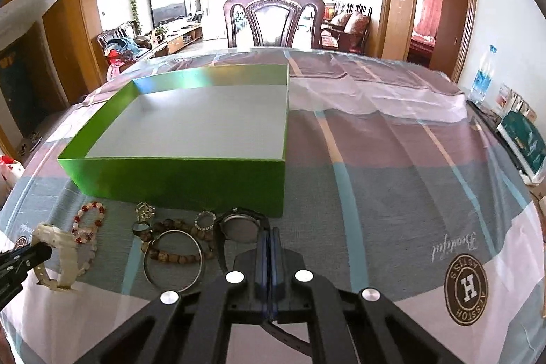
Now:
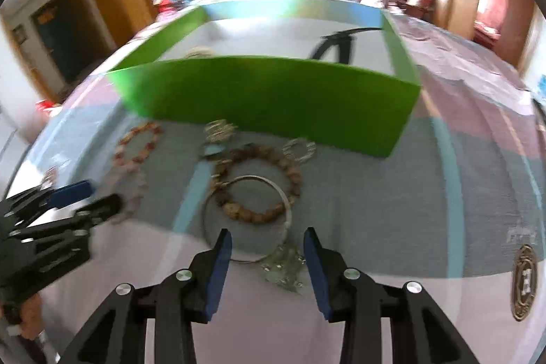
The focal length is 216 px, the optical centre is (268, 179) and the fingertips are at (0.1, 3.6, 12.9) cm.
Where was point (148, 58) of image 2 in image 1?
[87, 143]
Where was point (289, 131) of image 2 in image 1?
[199, 204]
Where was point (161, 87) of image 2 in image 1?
[97, 175]
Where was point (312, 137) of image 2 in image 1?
[218, 207]
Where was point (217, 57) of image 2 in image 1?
[133, 156]
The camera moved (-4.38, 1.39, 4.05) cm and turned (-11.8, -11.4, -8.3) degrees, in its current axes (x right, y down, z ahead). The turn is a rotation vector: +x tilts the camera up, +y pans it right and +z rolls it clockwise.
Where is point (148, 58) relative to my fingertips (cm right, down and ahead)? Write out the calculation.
Same point in image 1: (87, 143)
Lens distortion: too large to triangulate
Depth by eye ≈ 20.4 cm
Right of the camera ≈ -14.8 cm
Down from the camera ≈ -15.0 cm
Offset = (right, down, depth) − fingertips = (-14.8, -15.0, 20.4) − (0.1, 3.6, 12.9) = (-14.9, -18.6, 7.5) cm
Between the fingers? no
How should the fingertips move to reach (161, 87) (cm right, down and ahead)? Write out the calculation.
Same point in image 1: (97, 175)
Lens distortion: too large to triangulate
Depth by eye ≈ 15.8 cm
Right of the camera ≈ -9.3 cm
Down from the camera ≈ -8.0 cm
Offset = (right, down, depth) − fingertips = (-9.3, -8.0, 15.8) − (0.1, 3.6, 12.9) = (-9.4, -11.6, 2.9) cm
Between the fingers? no
